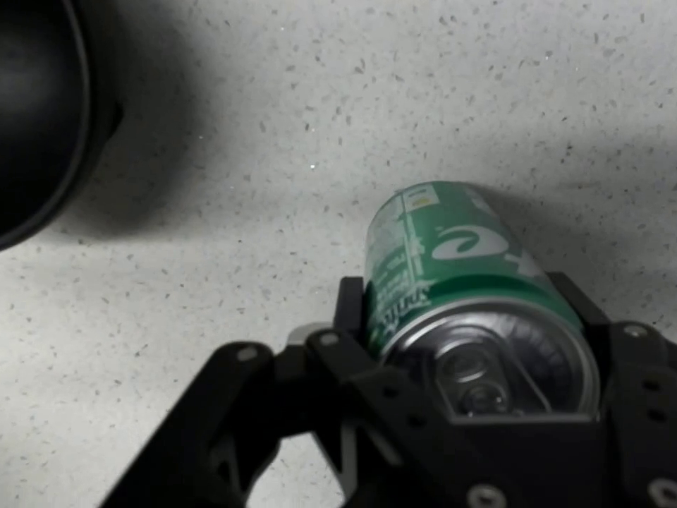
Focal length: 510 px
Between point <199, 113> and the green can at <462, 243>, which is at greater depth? point <199, 113>
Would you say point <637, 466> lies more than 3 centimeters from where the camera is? yes
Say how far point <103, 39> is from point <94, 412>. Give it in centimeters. 18.8 centimeters
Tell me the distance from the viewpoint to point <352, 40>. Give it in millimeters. 191 millimeters
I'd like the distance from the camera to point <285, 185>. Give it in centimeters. 21.4 centimeters
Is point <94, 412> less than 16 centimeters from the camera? no
